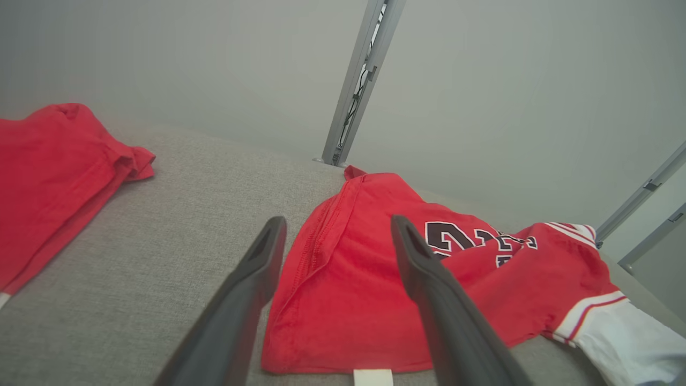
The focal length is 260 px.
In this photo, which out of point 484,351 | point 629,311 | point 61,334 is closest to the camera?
point 484,351

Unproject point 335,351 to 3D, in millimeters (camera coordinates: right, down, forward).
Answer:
(-4, 103, 164)

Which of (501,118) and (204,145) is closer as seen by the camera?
(204,145)

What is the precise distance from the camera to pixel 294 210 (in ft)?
0.92

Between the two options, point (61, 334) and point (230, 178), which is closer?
point (61, 334)

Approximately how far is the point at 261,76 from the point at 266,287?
2.032ft

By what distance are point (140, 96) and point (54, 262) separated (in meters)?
0.60

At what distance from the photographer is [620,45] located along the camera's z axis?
2.027ft

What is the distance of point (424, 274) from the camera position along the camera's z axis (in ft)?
0.25

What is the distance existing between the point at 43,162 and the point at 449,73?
2.329ft

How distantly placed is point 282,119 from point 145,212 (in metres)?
0.49

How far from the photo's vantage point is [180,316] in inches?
6.37

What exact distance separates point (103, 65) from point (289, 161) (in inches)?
21.30

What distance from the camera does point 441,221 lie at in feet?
1.05

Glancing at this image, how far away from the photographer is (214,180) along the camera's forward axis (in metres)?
0.29

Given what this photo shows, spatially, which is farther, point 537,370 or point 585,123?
point 585,123

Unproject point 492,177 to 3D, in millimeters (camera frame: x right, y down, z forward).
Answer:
(457, -28, 800)

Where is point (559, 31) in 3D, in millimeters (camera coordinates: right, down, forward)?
(514, -366, 599)

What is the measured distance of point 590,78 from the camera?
65.7 centimetres

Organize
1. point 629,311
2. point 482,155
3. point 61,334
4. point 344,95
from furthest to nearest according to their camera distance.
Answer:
point 482,155 > point 344,95 > point 629,311 > point 61,334

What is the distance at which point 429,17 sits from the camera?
57.5 centimetres

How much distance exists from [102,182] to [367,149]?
597 millimetres

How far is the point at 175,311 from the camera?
0.16 meters
